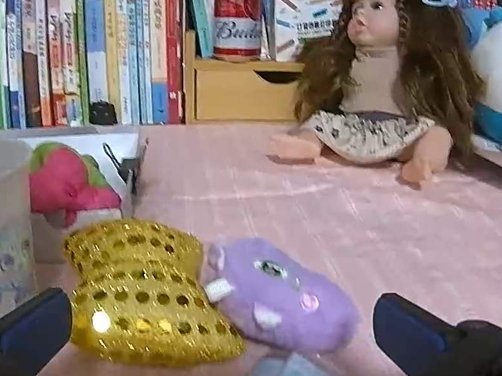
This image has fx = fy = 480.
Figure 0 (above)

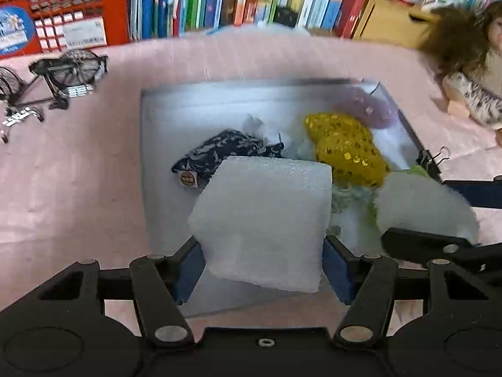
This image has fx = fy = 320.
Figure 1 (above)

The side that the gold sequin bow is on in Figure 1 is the right.
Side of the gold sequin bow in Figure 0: left.
